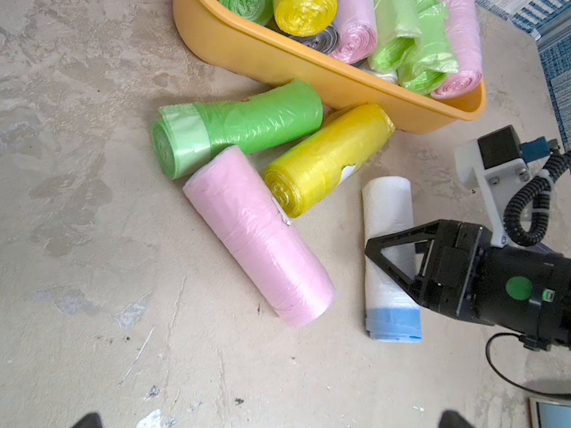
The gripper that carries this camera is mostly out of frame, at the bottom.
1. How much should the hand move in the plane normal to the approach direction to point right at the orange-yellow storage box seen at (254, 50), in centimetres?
left 1.4 cm, up 8.7 cm
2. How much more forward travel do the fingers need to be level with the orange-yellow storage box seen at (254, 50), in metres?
0.238 m
